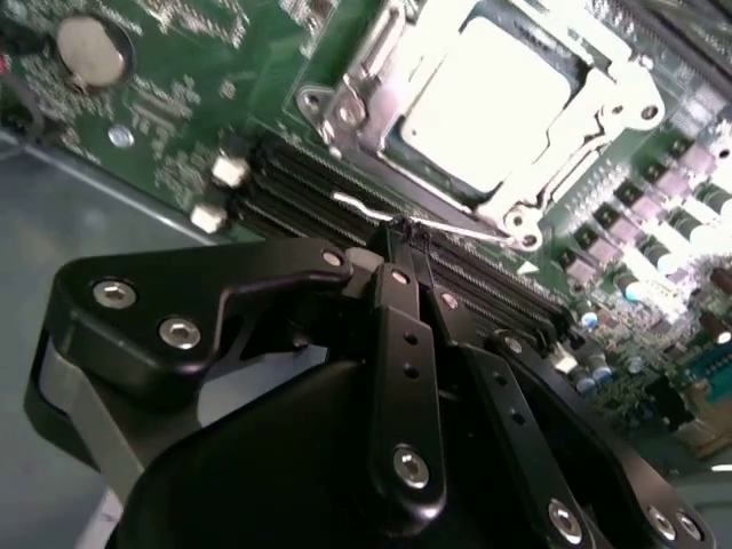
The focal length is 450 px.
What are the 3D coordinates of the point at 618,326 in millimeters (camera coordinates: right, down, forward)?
(109, 23, 193)

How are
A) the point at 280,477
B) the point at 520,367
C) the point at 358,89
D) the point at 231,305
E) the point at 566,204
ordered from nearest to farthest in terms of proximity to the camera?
the point at 280,477
the point at 231,305
the point at 520,367
the point at 358,89
the point at 566,204

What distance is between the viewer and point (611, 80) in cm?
13.6

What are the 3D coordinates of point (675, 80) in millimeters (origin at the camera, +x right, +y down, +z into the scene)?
(97, -60, 140)

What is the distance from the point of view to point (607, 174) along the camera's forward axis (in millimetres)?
157

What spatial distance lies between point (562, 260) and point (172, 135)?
15.2 cm

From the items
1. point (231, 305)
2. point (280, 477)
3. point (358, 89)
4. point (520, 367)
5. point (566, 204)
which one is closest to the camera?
point (280, 477)

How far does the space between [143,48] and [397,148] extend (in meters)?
0.088

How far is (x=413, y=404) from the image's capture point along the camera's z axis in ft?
0.248

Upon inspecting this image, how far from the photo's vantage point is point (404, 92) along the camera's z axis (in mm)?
140

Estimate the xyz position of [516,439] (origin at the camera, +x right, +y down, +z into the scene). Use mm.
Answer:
(26, 29, 77)

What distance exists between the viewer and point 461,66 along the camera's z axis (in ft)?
0.442

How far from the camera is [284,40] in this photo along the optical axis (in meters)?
0.141

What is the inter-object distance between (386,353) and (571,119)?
105 mm

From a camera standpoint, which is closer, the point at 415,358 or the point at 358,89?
the point at 415,358

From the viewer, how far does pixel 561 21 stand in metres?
0.131

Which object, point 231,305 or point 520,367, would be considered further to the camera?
point 520,367

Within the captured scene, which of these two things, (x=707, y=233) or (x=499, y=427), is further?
(x=707, y=233)

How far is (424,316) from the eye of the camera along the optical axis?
120mm

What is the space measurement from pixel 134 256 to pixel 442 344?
68 millimetres

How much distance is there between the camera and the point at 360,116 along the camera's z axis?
5.73 inches

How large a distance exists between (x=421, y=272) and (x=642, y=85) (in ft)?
0.298

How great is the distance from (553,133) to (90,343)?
0.455 feet
